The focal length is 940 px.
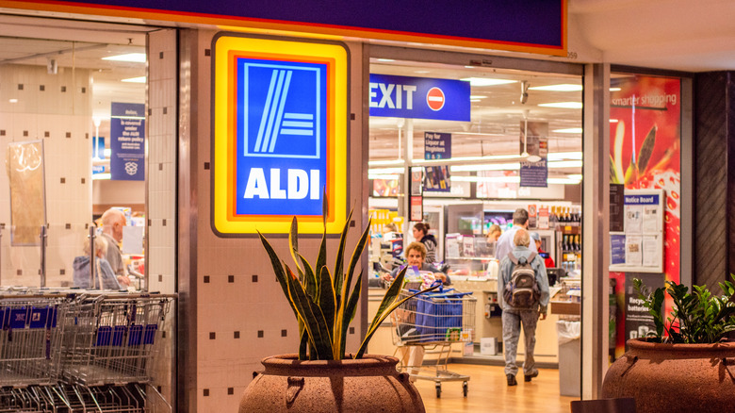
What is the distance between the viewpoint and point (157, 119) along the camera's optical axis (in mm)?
6500

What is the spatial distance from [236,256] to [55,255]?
242 centimetres

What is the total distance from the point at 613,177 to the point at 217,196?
12.2 ft

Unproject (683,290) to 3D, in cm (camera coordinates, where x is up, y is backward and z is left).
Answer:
(-46, -513, -172)

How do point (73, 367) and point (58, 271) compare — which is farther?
point (58, 271)

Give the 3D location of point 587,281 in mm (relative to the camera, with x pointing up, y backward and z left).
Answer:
(-623, -7844, -1829)

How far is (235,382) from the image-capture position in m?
6.37

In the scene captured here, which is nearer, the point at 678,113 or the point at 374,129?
the point at 678,113

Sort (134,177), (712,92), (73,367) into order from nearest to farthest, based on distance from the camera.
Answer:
(73,367) → (712,92) → (134,177)

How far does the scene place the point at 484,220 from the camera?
20.4 meters

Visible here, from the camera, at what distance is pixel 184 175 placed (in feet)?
20.8

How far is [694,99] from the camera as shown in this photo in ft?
28.0

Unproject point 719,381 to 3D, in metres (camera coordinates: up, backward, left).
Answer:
(-0.85, -4.59, -1.71)

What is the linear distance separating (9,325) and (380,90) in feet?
16.1

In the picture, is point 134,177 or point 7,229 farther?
point 134,177

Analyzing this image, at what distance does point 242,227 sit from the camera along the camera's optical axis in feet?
21.1

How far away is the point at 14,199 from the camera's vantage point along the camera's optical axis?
8.02m

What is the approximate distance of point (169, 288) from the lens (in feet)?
21.1

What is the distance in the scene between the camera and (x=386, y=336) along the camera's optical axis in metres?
11.3

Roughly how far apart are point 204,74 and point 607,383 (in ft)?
10.7

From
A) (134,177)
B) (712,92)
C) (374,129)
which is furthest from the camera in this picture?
(374,129)

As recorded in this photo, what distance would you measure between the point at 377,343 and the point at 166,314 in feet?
17.3

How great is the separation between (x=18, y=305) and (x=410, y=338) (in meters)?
4.55
